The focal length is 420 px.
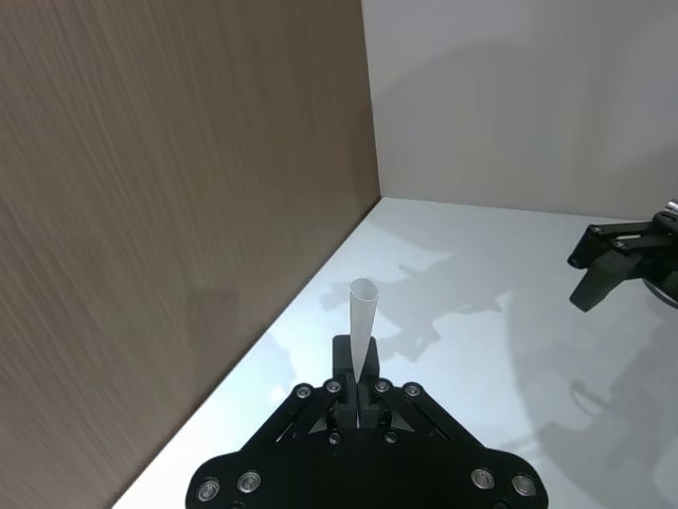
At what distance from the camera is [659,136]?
551 mm

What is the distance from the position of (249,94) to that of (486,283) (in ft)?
1.273

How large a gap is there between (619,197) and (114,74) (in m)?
0.666

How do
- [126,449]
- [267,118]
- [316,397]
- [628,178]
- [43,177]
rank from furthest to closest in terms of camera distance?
1. [628,178]
2. [267,118]
3. [126,449]
4. [43,177]
5. [316,397]

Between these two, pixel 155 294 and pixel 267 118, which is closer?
pixel 155 294

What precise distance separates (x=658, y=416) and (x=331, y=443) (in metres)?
0.416

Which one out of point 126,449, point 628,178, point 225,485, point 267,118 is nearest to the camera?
point 225,485

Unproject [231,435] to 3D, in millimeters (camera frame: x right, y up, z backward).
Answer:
(-107, -183, -406)

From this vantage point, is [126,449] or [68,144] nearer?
[68,144]

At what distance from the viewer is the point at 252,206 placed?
47.1 cm

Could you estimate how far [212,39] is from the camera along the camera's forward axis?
0.381 meters

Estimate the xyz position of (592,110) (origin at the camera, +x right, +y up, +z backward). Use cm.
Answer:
(34.6, 18.8, -56.7)

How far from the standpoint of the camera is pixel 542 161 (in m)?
0.637

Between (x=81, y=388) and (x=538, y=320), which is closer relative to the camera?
(x=81, y=388)

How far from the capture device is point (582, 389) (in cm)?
41.9

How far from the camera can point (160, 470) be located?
0.383m

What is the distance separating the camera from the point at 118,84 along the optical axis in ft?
1.014

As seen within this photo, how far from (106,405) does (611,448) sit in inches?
17.18

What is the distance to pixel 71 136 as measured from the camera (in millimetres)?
286

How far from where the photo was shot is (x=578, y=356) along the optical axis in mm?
455

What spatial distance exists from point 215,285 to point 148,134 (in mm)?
167

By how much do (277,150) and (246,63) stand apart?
0.103 meters

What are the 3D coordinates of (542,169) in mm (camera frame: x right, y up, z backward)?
(314, 123, -643)
